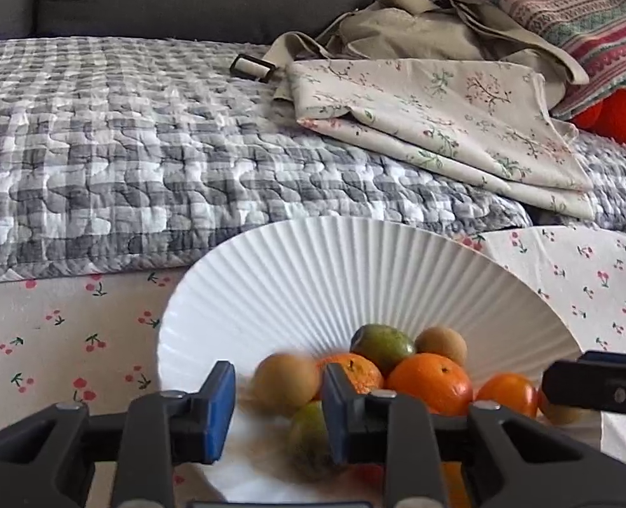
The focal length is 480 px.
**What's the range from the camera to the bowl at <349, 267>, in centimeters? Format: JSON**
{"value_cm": 27.4}

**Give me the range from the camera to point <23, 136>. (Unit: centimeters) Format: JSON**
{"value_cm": 27.0}

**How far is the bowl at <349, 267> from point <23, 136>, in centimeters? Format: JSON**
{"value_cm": 23.3}

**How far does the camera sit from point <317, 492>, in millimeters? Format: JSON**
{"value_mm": 160}

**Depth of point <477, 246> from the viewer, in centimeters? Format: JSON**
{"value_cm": 33.8}

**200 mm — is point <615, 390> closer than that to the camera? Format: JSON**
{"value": true}

